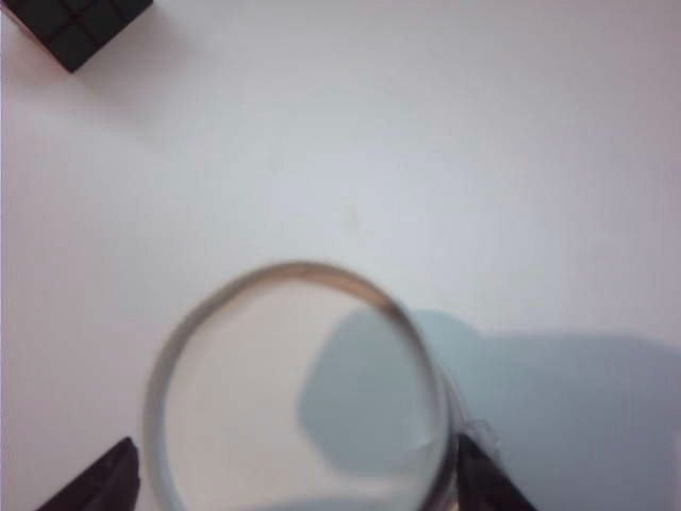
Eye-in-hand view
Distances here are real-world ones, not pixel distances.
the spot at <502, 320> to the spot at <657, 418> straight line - 53 millimetres
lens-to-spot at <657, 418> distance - 149 millimetres
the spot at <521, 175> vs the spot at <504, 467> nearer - the spot at <504, 467>
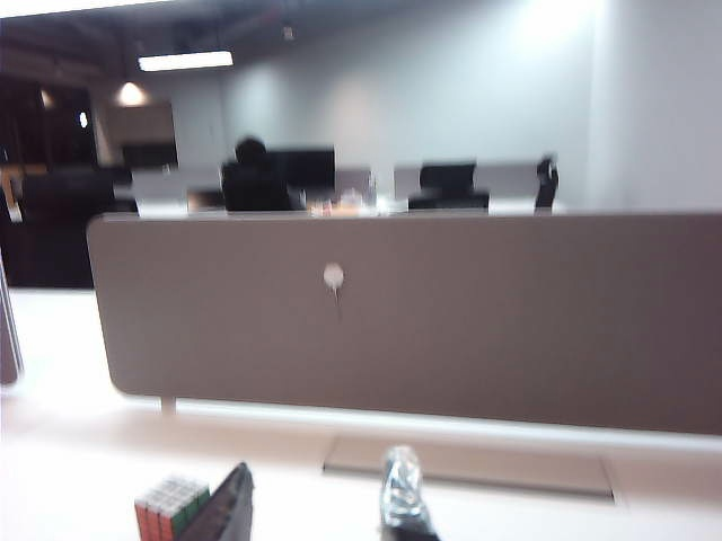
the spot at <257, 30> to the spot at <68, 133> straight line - 2206 millimetres
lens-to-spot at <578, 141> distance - 4042 millimetres
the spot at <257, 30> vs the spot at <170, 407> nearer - the spot at <170, 407>
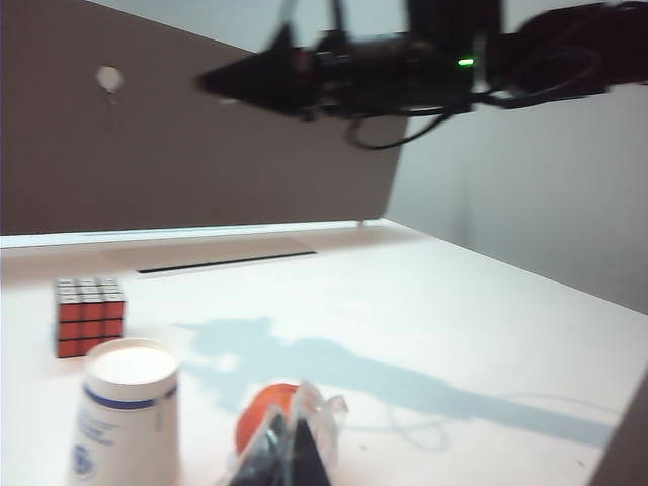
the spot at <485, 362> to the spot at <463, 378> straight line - 66 millimetres
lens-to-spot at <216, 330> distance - 550 millimetres
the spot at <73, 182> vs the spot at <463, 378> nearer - the spot at <463, 378>
